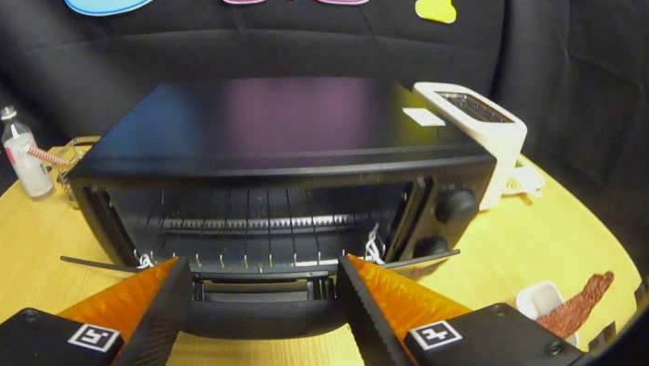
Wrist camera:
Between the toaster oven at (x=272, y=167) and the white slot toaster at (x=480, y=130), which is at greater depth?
the white slot toaster
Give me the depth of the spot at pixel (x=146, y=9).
about 45.9 cm
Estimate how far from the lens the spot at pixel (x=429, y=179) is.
about 22.1 cm
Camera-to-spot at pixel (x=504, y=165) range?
about 39.5 cm
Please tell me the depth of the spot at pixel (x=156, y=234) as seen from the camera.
about 28.5 cm
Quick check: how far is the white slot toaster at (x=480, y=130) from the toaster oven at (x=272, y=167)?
about 29.9 cm
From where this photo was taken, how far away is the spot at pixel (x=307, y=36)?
about 62.2 cm
